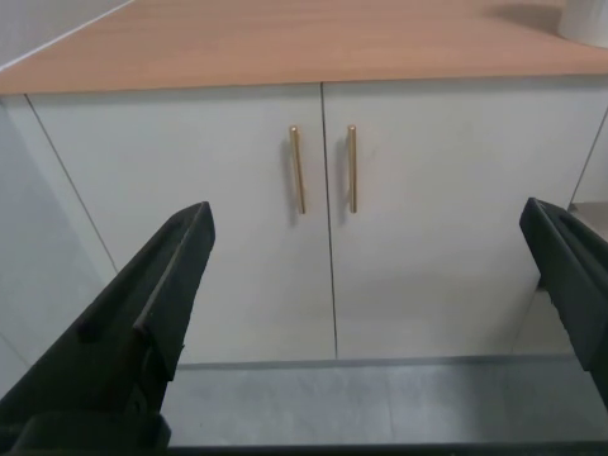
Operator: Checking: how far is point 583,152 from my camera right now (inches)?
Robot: 21.9
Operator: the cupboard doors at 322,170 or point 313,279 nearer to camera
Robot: cupboard doors at 322,170
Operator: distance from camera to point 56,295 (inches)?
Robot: 25.2
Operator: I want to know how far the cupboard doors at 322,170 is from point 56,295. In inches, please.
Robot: 16.9
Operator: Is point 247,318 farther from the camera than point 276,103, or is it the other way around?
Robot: point 247,318
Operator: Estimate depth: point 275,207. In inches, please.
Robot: 25.1
